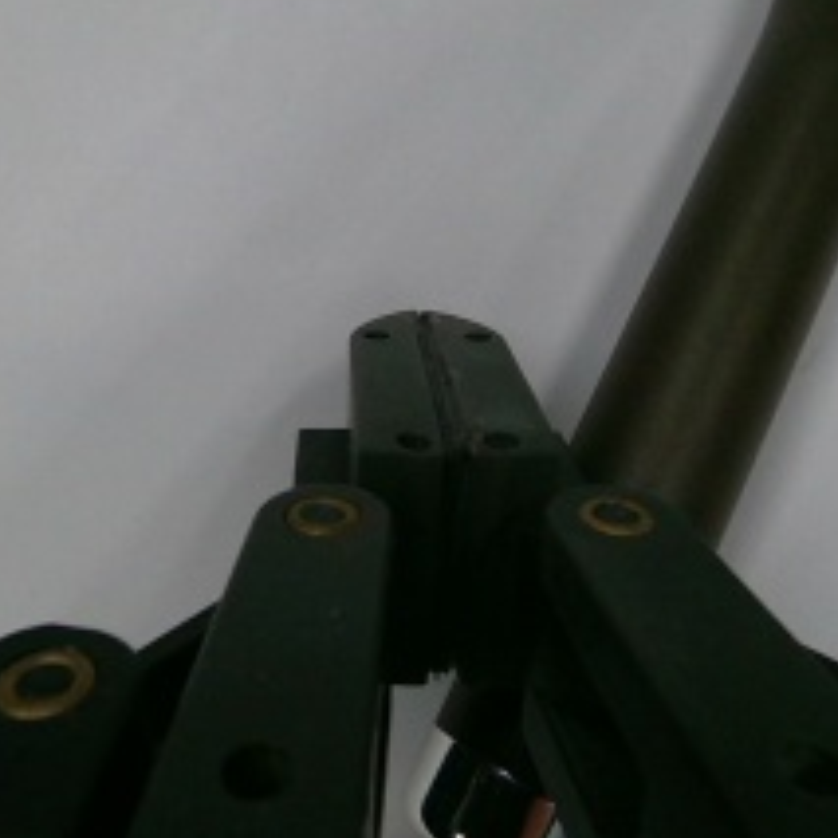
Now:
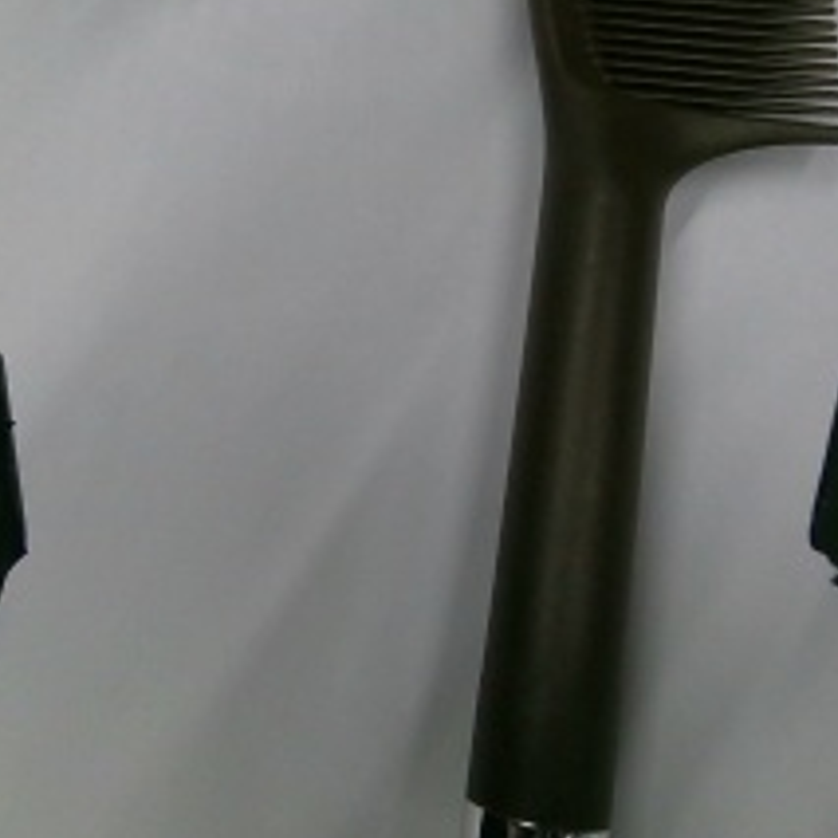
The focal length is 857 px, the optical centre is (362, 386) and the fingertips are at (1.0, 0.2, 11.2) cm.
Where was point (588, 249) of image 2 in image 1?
[796, 121]
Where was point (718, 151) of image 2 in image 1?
out of view
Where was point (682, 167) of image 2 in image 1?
out of view
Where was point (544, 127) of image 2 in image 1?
out of view
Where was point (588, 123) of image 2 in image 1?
out of view
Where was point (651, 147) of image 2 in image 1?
out of view
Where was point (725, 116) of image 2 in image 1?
out of view
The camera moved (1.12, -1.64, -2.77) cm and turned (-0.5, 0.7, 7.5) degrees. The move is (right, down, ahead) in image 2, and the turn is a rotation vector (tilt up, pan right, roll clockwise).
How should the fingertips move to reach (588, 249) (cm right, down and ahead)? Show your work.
Same point in image 1: (796, 121)
Lens distortion: small
Without the rotation = (796, 121) rotated by (0.5, -0.7, -7.5) degrees = (746, 61)
Shift in y = 61 - 249 = -188 px
Pixels from centre = 61 - 386 = -325 px
Depth = (focal length · move down - pixels from centre · move ahead) / shift = (857 · (-1.64) - (-325) · (-2.77)) / (-188) = (-1405.48 - 900.25) / (-188) = -2305.73 / (-188) = 12.3 cm
Right of the camera = (x - centre x) · depth / focal length = (588 - 362) · 12.3 / 857 = 3.2 cm
Down from the camera = (y - centre y) · depth / focal length = (249 - 386) · 12.3 / 857 = -2.0 cm
Offset = (right, down, depth) - fingertips = (3.2, -2.0, 12.3) - (1.0, 0.2, 11.2) = (2.2, -2.2, 1.1) cm
Would the fingertips close on that exact spot? no
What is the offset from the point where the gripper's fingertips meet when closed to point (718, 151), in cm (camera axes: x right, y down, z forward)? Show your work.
Same point in image 1: out of view, so can't triangulate
Depth ≈ 13.1 cm
Right of the camera = (x - centre x) · depth / focal length = (718 - 362) · 13.1 / 857 = 5.4 cm
Down from the camera = (y - centre y) · depth / focal length = (151 - 386) · 13.1 / 857 = -3.6 cm
Offset = (right, down, depth) - fingertips = (5.4, -3.6, 13.1) - (1.0, 0.2, 11.2) = (4.4, -3.8, 1.9) cm
Would the fingertips close on that exact spot? no
